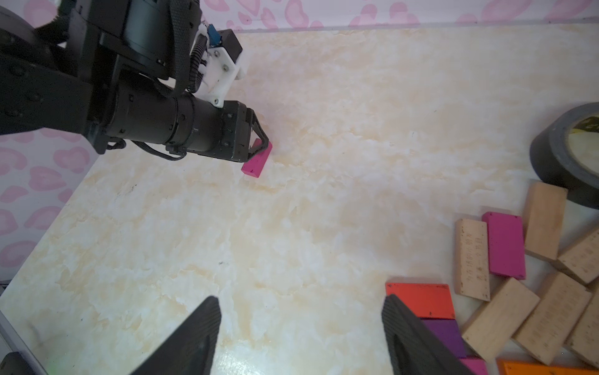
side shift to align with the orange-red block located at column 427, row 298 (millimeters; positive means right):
135
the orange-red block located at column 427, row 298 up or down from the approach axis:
down
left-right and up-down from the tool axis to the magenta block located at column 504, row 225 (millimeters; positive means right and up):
222, -47
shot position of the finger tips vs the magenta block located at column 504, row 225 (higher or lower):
lower
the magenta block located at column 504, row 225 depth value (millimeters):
226
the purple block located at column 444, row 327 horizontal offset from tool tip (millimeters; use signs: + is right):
144
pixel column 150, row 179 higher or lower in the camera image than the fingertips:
higher
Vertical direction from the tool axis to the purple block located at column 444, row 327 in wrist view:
down
